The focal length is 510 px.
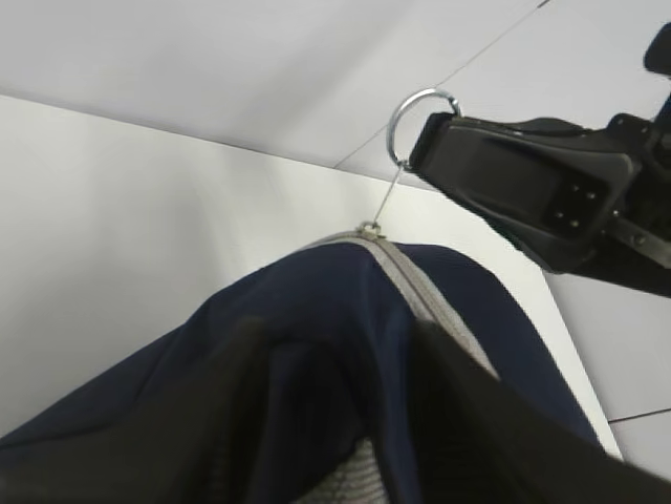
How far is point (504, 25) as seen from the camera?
38.8cm

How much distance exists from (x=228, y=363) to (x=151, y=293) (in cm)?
25.3

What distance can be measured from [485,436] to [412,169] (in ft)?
0.390

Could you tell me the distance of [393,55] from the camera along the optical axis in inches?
15.22

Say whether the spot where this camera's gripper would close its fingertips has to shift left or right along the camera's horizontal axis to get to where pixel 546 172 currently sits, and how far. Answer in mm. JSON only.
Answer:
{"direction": "right", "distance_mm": 74}

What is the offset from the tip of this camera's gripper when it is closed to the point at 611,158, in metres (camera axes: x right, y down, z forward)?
(0.094, -0.058, 0.062)

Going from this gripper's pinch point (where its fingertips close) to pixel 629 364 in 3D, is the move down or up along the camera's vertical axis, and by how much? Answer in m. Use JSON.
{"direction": "down", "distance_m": 0.135}

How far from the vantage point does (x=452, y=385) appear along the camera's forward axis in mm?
88

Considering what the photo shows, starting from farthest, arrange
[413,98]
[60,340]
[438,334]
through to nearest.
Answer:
[413,98] → [60,340] → [438,334]

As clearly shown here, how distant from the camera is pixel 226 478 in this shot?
77mm

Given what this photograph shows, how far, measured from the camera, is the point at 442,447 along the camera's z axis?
93mm

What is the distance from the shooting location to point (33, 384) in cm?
25.9

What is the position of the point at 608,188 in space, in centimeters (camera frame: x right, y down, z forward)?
(9.7, -1.6, 18.5)

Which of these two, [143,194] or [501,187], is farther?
[143,194]

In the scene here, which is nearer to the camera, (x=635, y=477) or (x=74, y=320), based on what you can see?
(x=635, y=477)

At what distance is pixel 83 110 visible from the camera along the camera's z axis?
0.356 meters

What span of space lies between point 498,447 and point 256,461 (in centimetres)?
5.6

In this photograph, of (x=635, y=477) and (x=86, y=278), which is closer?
(x=635, y=477)

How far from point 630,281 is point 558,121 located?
69 millimetres

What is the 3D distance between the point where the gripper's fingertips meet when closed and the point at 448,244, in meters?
0.510

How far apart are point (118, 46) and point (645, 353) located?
0.673 metres

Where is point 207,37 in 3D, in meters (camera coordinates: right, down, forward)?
(-0.080, -0.123, 0.324)

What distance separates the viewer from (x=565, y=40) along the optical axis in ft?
1.397

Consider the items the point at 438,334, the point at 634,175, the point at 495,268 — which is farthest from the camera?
the point at 495,268

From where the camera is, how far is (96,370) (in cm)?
28.3

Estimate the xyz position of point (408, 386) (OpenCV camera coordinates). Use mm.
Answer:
(17, 35, 120)

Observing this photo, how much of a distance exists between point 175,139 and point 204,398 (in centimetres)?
34.7
